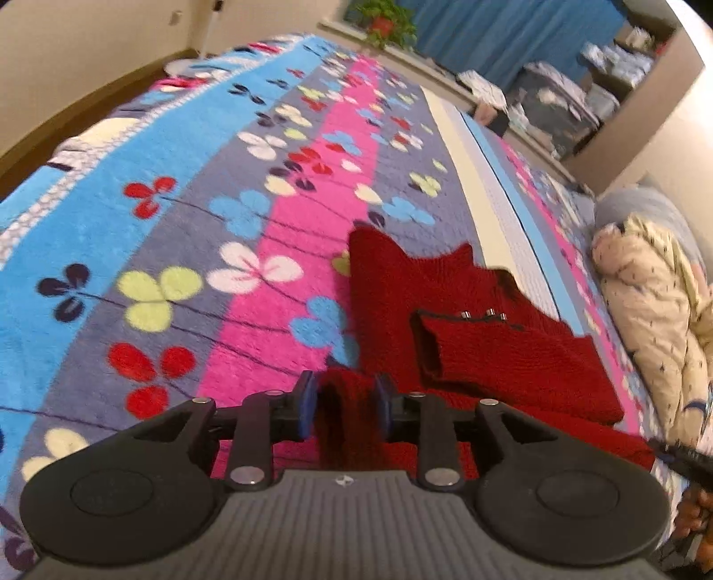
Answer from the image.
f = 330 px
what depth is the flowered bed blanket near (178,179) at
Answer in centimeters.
30.1 cm
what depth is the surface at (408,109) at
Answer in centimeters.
86.7 cm
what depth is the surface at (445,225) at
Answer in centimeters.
50.4 cm
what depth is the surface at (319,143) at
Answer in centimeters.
48.1 cm
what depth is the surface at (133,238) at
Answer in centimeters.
23.8 cm
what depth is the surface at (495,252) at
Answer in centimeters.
53.9 cm
